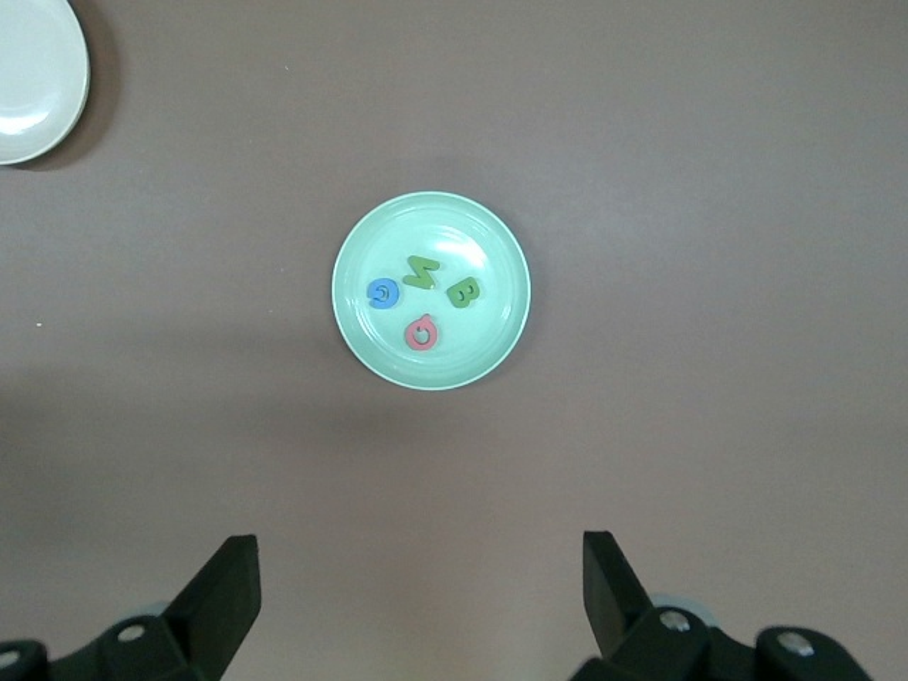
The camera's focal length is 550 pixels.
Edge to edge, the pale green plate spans 20 centimeters.
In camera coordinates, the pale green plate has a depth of 57 centimeters.
